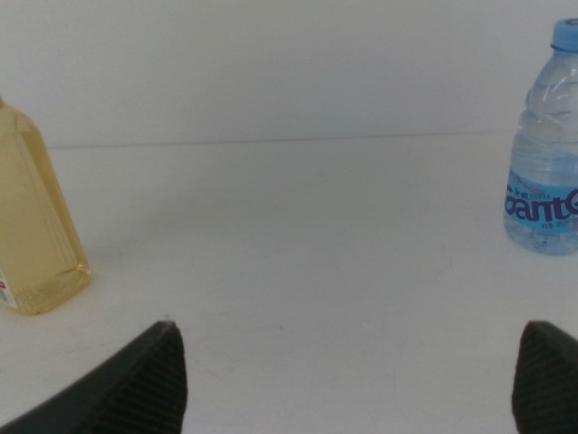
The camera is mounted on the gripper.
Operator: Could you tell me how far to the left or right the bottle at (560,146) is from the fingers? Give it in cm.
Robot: Close to 15.3 cm right.
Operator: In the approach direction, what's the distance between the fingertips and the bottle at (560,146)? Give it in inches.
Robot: Approximately 10.3 in.
